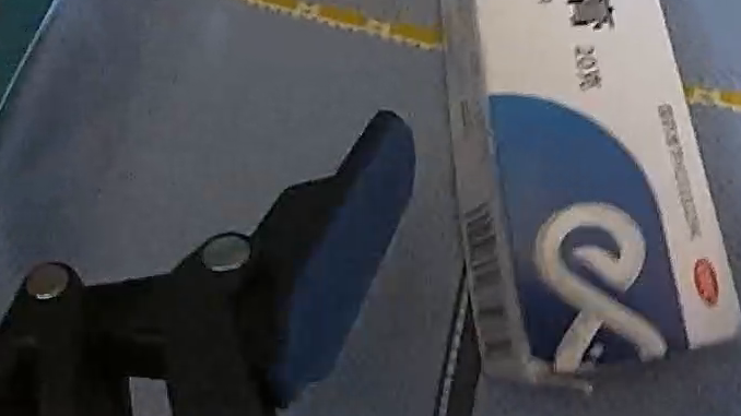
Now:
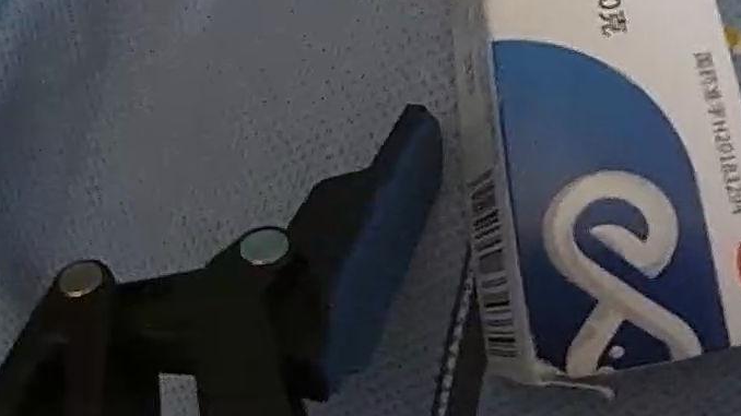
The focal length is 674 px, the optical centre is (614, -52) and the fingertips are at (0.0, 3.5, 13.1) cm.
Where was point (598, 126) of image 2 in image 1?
[578, 166]
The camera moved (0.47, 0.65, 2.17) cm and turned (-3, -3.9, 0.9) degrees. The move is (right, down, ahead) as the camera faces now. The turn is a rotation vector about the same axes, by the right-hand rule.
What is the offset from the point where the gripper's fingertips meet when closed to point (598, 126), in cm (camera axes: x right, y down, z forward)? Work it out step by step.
In image 1: (578, 166)
Lens distortion: small
Without the rotation = (578, 166) rotated by (3, 3.9, -0.9) degrees = (627, 128)
Disparity in x = 627 − 598 = 29 px
Pixels from centre = 627 − 614 = 13 px
Depth = (focal length × move right − pixels from centre × move ahead) ÷ disparity = (674 × 0.47 − 13 × 2.17) ÷ 29 = (316.78 − 28.21) ÷ 29 = 288.57 ÷ 29 = 10.0 cm
Right of the camera = (x − centre x) × depth ÷ focal length = (598 − 614) × 10.0 ÷ 674 = -0.2 cm
Down from the camera = (y − centre y) × depth ÷ focal length = (126 − (-52)) × 10.0 ÷ 674 = 2.6 cm
Offset = (right, down, depth) − fingertips = (-0.2, 2.6, 10.0) − (0.0, 3.5, 13.1) = (-0.2, -0.9, -3.1) cm
Would closing now pinch that exact spot? maybe
